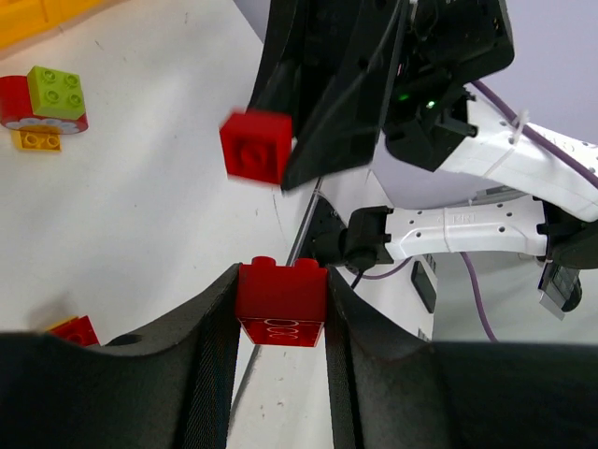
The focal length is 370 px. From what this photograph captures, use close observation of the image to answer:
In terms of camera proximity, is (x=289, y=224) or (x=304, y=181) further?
(x=289, y=224)

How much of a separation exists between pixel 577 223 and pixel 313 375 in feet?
1.365

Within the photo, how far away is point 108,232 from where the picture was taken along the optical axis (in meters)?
0.369

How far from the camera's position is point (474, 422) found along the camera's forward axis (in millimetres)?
31

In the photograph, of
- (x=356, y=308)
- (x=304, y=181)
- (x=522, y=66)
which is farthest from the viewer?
(x=522, y=66)

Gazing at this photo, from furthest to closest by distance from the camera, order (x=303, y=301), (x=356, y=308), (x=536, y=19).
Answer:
(x=536, y=19)
(x=303, y=301)
(x=356, y=308)

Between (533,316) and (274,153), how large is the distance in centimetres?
140.2

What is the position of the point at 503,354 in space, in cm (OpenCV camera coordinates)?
(1.9, 1.2, 3.4)

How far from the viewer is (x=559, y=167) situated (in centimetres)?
34.5

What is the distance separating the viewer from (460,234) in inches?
18.61

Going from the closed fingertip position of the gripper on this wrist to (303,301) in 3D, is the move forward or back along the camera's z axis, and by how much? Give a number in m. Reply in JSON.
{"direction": "back", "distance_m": 0.026}

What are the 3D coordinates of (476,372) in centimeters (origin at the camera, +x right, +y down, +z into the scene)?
(1.6, 1.3, 3.3)

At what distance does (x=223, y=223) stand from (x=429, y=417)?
1.527ft

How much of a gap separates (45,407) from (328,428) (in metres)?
0.646

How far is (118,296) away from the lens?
36.7 cm

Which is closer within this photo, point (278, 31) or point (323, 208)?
point (278, 31)

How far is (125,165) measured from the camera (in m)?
0.396

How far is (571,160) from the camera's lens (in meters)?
0.334

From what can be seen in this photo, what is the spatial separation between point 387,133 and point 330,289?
23.1cm

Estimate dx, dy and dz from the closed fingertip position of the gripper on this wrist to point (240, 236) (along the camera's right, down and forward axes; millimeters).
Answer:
(-74, -5, 361)

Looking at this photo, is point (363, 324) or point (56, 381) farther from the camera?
point (363, 324)

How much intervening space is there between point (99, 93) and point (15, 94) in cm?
11.1

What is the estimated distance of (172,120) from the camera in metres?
0.453

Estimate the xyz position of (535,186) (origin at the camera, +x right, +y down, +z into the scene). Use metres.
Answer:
(0.241, -0.041, 0.367)

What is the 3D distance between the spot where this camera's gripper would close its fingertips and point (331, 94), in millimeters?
107

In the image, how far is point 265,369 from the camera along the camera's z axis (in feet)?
1.642

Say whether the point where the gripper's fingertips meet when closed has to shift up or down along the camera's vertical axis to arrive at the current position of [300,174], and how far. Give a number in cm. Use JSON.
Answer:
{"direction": "up", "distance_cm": 4.7}
